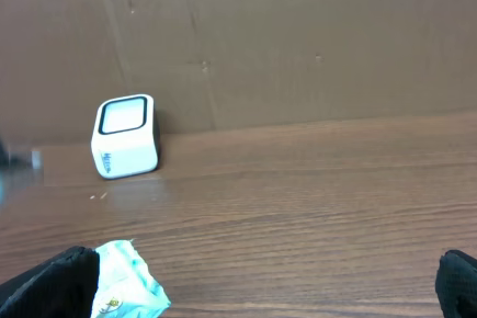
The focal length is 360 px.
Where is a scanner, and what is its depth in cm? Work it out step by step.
Pixel: (124, 137)
Edges: (91, 139), (156, 134)
Apparent size = sqrt((156 - 91)**2 + (139 - 134)**2) = 65 px
Physical size ~ 9.3 cm
Depth = focal length * physical size / apparent size = 360 * 9.3 / 65 = 51.5 cm
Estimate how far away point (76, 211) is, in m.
0.466
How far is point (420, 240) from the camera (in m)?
0.343
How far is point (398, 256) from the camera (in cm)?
32.9
